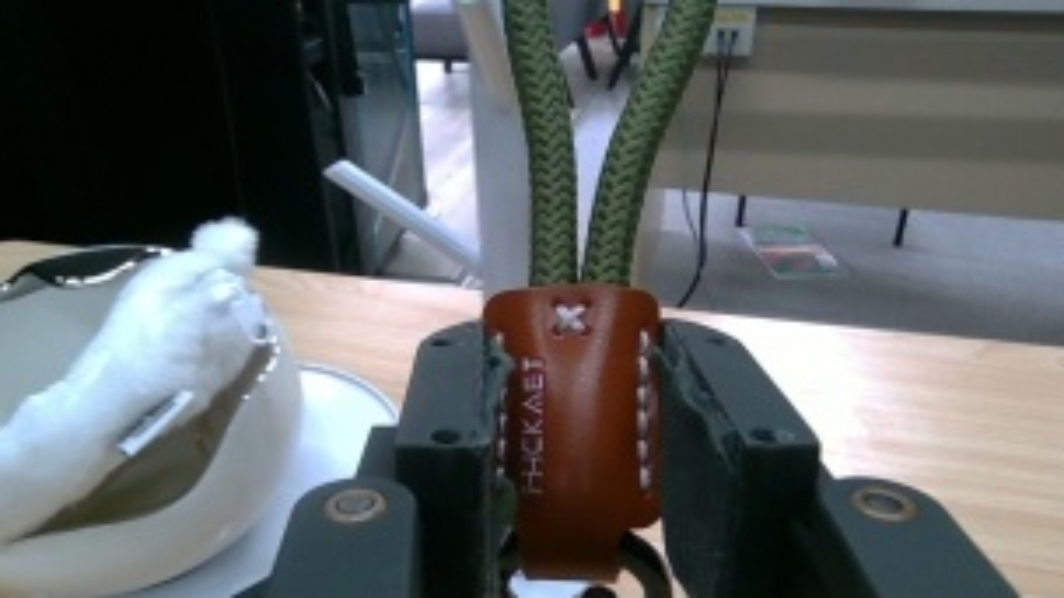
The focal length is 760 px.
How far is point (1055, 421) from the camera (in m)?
0.37
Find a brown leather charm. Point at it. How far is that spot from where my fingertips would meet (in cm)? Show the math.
Where the fingertips would meet: at (573, 390), depth ≈ 11.2 cm
Brown leather charm: at (572, 333), depth ≈ 9.1 cm
Forward = object depth - fingertip depth = 9.1 - 11.2 = -2.1 cm
Right of the fingertips ≈ -0.2 cm
Down from the fingertips ≈ -0.8 cm
Distance = sqrt(forward^2 + right^2 + down^2) = sqrt((-2.1)^2 + (-0.2)^2 + (-0.8)^2) = 2.3 cm
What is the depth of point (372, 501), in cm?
6.9
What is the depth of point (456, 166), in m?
2.55
